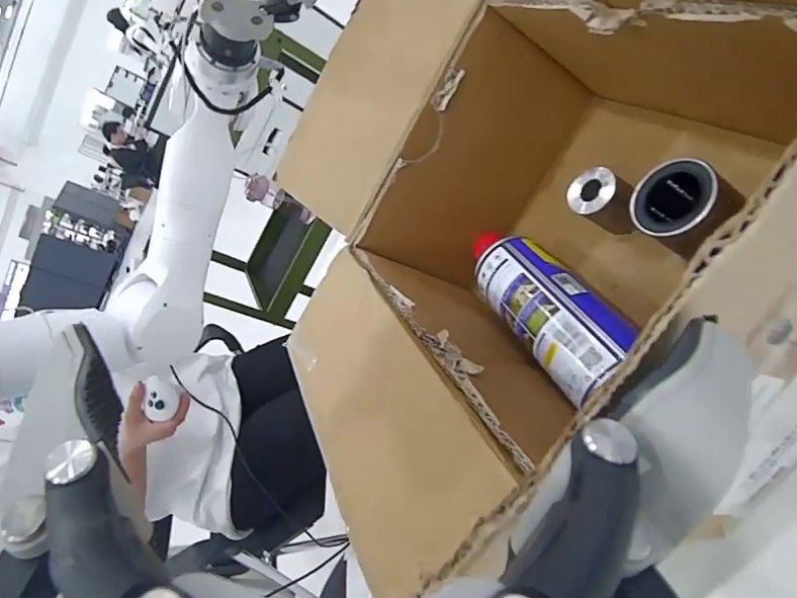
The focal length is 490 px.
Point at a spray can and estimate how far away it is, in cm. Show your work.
Position in the image: (568, 328)
Endpoints: (517, 335), (573, 273)
Span in pixels = √((573 - 517)² + (335 - 273)²) = 84 px
Real span ≈ 6.2 cm
Distance from the camera = focal length · real span / span in pixels = 490 · 6.2 / 84 = 36.2 cm
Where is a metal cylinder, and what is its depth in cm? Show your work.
Position in the image: (681, 202)
Endpoints: (649, 235), (714, 170)
Span in pixels = √((714 - 649)² + (235 - 170)²) = 92 px
Real span ≈ 5.1 cm
Distance from the camera = focal length · real span / span in pixels = 490 · 5.1 / 92 = 27.2 cm
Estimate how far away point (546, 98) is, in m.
0.432
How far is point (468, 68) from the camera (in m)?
0.394
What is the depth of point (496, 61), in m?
0.399
